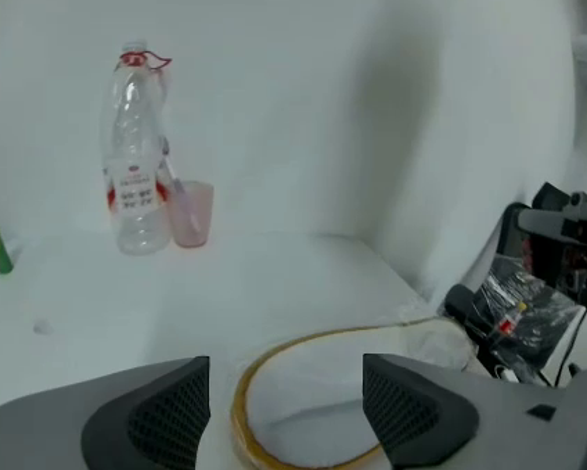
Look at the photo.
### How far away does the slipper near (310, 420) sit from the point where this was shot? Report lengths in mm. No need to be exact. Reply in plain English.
122mm.

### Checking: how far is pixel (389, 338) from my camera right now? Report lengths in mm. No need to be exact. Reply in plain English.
Around 205mm.

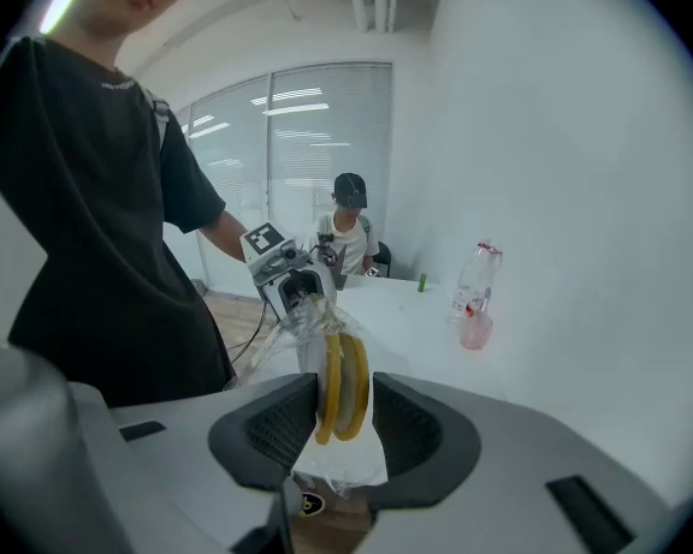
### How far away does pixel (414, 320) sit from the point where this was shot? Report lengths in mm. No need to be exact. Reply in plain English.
592mm.

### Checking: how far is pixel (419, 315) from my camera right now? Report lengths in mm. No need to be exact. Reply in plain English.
Around 617mm.

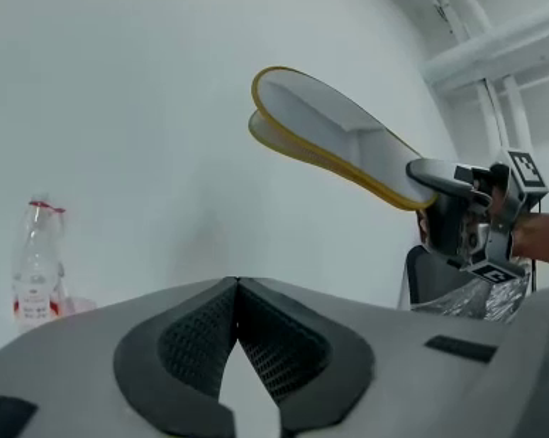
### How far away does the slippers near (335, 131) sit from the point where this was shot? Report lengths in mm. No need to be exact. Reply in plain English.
229mm.

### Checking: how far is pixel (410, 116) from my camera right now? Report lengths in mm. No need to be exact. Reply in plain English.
Around 940mm.

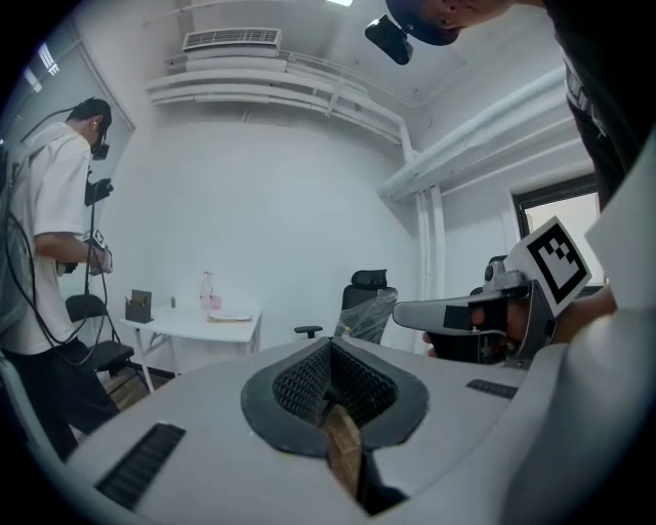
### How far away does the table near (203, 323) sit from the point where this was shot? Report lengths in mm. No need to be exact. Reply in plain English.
721mm.

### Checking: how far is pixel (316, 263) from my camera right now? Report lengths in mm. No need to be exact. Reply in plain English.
Around 1376mm.

